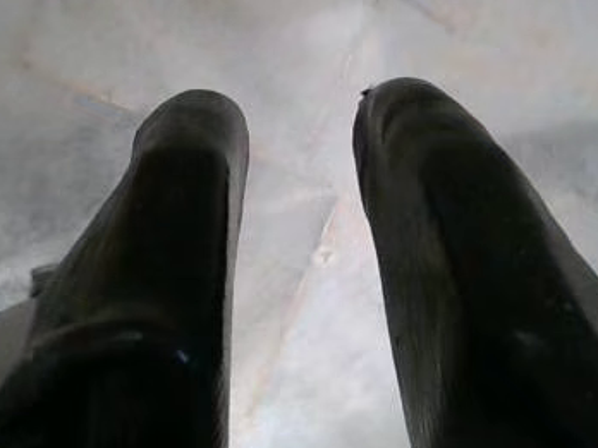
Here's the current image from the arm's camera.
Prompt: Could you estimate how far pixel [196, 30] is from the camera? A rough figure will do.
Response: Approximately 625 mm

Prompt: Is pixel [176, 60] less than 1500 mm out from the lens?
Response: Yes

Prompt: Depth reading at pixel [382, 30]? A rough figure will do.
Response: Approximately 647 mm

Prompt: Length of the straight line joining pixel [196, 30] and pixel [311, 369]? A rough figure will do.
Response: Approximately 344 mm

